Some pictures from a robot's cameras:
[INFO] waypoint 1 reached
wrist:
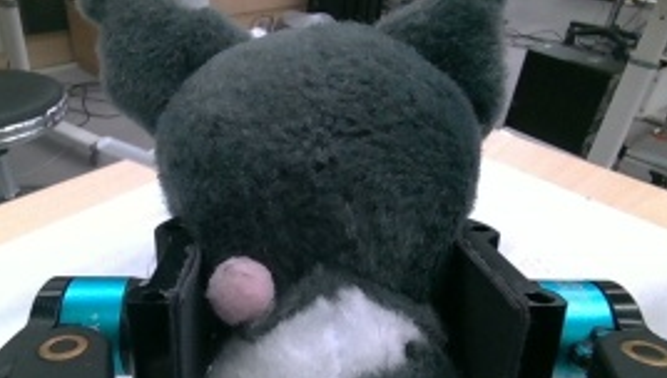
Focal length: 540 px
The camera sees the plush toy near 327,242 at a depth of 8.1cm.
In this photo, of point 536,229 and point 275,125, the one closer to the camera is point 275,125.
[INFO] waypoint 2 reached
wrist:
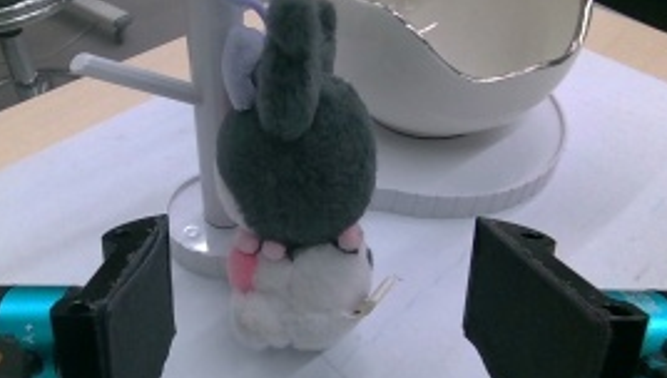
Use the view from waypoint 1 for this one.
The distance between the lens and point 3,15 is 157.9cm.
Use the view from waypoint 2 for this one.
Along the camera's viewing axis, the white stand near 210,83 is 18.6cm out.
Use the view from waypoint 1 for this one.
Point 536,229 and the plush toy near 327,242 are 38.0cm apart.
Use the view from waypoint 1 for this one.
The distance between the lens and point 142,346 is 7.4cm.
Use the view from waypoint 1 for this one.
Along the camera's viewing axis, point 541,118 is 204.6cm out.
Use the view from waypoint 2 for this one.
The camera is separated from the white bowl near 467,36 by 32.6cm.
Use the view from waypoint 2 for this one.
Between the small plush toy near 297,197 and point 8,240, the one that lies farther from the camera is point 8,240.
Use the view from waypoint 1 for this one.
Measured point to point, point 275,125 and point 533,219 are 39.8cm apart.
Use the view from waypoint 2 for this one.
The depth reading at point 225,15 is 17.0cm.
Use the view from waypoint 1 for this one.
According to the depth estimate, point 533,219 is 44.2cm from the camera.
